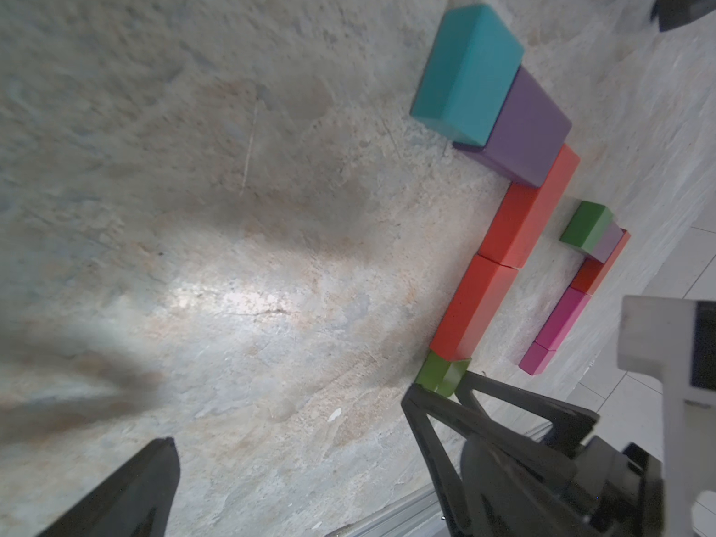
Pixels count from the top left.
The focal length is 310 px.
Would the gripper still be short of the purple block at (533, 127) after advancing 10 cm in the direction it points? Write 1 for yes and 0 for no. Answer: 0
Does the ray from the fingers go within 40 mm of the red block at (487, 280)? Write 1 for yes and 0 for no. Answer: 0
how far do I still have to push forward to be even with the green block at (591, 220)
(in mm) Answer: about 148 mm
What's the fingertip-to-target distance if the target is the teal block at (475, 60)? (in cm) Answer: about 12.1 cm
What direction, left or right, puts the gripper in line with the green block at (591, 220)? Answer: right
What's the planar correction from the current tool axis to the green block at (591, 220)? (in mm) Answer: 191 mm to the right, 21 mm up
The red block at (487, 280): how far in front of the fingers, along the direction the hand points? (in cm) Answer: about 8.5 cm
